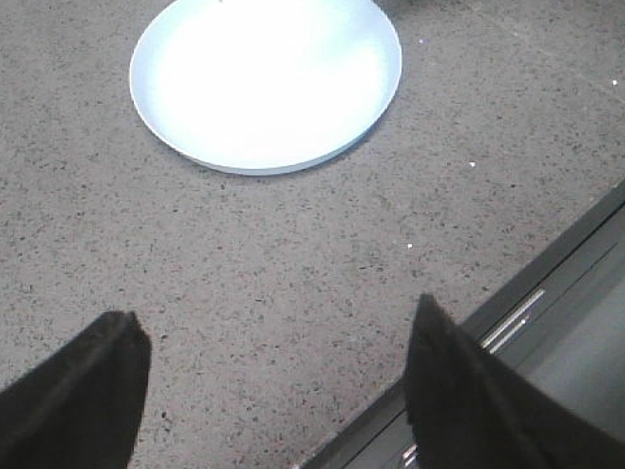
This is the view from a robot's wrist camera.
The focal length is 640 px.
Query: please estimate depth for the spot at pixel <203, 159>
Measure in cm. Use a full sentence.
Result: By my estimate, the spot at pixel <203, 159> is 38.0 cm from the camera.
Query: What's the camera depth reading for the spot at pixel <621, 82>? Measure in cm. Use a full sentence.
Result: Relative to the camera, the spot at pixel <621, 82> sits at a depth of 42.7 cm.
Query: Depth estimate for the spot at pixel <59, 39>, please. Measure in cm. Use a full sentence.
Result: Seen from the camera, the spot at pixel <59, 39> lies at a depth of 46.6 cm.
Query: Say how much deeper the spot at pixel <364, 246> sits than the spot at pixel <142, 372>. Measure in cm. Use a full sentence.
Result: The depth offset of the spot at pixel <364, 246> relative to the spot at pixel <142, 372> is 25.3 cm.
